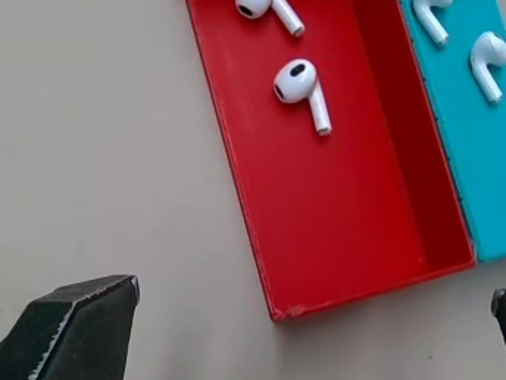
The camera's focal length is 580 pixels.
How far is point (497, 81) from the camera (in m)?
0.261
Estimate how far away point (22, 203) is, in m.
0.201
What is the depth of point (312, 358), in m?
0.218
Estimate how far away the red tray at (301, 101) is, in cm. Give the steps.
True size ≈ 7.8 cm
Edge pixels: (220, 124), (417, 70)
Size in the image = √((417 - 220)² + (124 - 70)²) = 204 px
Distance = focal length × true size / size in the image = 580 × 7.8 / 204 = 22.2 cm
